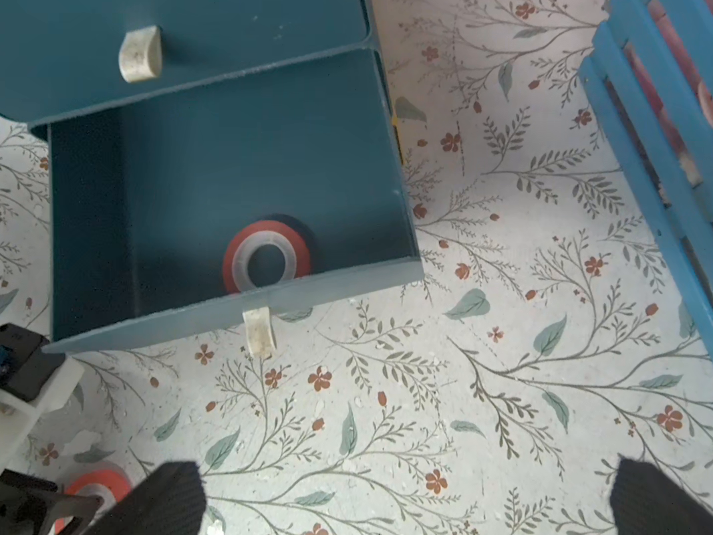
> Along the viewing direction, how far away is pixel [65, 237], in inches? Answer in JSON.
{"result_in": 10.4}
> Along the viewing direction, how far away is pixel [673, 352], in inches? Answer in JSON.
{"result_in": 11.7}
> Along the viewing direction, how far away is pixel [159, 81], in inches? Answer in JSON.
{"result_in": 8.9}
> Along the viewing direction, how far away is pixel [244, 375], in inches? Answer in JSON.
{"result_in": 14.1}
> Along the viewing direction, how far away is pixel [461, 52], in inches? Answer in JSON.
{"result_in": 14.6}
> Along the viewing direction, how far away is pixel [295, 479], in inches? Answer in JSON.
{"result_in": 13.3}
